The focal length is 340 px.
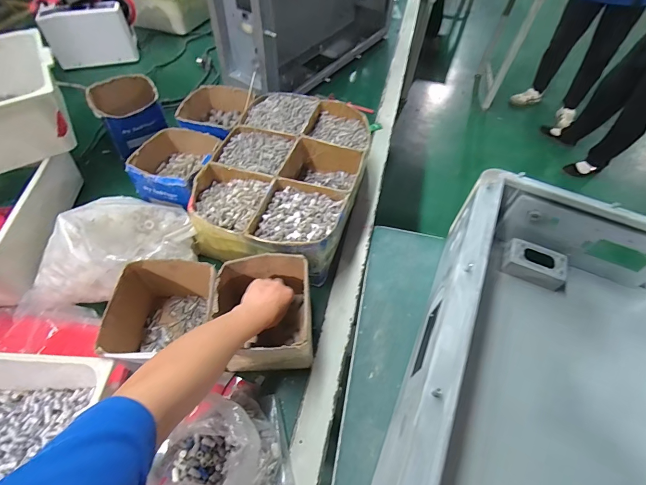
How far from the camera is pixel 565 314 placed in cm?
60.3

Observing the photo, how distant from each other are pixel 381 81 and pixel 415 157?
1.028 meters

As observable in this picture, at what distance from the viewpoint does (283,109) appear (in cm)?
73.8

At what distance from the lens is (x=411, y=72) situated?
212.1 cm

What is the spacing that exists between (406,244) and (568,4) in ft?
7.210

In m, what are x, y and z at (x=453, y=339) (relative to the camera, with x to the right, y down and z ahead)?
(0.158, 0.119, 0.414)

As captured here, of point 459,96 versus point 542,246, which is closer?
point 542,246

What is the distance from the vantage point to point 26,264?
1.978 ft

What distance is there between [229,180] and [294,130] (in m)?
0.173

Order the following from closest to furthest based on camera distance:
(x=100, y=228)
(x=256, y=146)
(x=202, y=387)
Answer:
(x=202, y=387) → (x=100, y=228) → (x=256, y=146)

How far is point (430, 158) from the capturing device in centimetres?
207.9

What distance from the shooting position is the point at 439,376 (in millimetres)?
388

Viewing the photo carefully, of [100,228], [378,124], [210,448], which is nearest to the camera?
[210,448]

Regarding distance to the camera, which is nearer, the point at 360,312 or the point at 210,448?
the point at 210,448

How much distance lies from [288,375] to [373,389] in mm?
135

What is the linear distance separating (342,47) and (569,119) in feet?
5.694

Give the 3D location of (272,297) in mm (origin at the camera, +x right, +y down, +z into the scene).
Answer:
(-73, 79, 492)

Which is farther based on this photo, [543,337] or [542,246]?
[542,246]

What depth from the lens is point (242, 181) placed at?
2.065ft

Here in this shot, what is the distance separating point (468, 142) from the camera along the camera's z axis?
2078 mm

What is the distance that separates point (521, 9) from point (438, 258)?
7.242 ft

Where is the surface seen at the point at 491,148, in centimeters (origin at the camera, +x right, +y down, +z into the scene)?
(100.1, -55.7, 201.5)

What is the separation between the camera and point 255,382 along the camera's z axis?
0.517 metres
